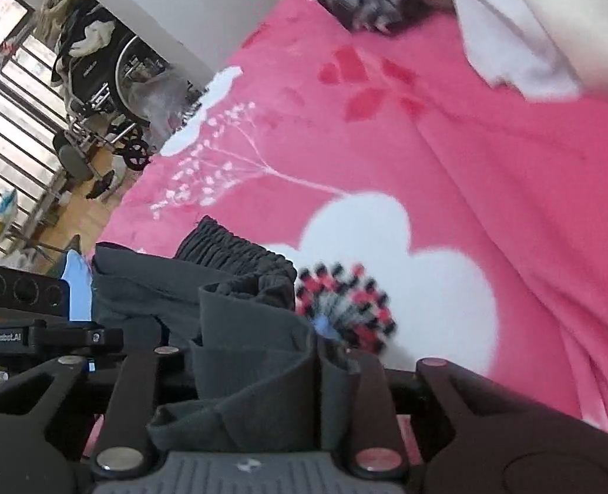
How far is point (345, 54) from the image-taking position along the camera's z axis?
486 millimetres

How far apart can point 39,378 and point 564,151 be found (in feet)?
1.001

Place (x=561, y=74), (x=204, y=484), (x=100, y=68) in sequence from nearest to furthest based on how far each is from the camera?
(x=204, y=484) → (x=561, y=74) → (x=100, y=68)

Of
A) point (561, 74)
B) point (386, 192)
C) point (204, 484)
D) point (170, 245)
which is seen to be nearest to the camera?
point (204, 484)

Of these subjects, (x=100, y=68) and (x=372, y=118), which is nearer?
(x=372, y=118)

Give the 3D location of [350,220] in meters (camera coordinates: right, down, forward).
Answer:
(0.038, -0.022, 0.357)

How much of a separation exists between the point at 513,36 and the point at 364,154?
173 mm

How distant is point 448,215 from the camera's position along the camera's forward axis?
295 millimetres

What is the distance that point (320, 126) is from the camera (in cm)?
45.1

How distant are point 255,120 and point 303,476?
0.525 m

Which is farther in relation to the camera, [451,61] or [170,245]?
[170,245]

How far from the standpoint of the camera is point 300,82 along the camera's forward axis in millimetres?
521

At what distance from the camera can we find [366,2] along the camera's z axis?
434 millimetres

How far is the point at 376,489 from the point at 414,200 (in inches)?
11.33

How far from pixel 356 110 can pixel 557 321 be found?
0.295 meters

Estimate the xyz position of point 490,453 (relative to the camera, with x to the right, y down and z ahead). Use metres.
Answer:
(0.031, 0.033, 0.060)

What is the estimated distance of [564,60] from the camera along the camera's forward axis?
0.237 m

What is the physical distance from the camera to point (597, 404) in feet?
0.548

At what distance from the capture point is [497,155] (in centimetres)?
28.8

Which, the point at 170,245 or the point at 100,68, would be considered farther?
the point at 100,68

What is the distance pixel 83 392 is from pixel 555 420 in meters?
0.092

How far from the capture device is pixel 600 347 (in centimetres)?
17.9

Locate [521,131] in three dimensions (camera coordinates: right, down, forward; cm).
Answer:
(16.1, -8.3, 28.4)
